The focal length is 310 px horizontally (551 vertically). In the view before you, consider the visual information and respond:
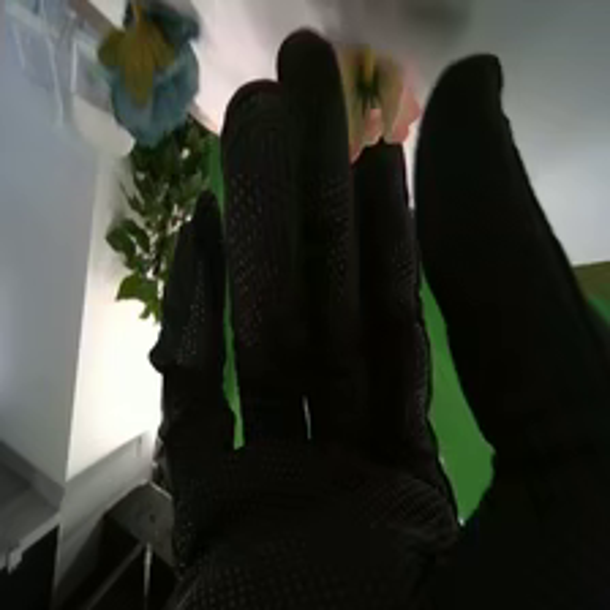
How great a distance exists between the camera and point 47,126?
7.530 ft

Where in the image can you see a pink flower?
(382, 107)

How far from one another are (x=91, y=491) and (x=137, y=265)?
1249 millimetres

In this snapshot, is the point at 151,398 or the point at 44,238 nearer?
the point at 44,238

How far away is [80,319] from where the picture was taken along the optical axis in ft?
7.740

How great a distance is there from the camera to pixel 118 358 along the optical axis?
275.4 cm

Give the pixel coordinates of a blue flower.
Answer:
(153, 83)

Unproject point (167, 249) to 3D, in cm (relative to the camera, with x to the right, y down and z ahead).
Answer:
(-118.7, -25.5, 259.3)

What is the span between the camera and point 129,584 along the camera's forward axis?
2.681m

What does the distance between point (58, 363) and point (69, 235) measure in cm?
58.4

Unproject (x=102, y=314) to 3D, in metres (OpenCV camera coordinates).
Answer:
(-1.687, 0.054, 2.504)

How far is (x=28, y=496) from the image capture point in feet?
8.100

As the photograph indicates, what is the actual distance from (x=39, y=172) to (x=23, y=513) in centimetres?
148.3

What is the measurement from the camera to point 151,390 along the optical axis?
3.249 m

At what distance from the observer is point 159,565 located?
109.18 inches

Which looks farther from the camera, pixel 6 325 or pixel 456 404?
pixel 6 325

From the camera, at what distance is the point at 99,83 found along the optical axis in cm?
212.8

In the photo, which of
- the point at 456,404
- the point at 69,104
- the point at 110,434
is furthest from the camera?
the point at 110,434

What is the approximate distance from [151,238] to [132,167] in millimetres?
344
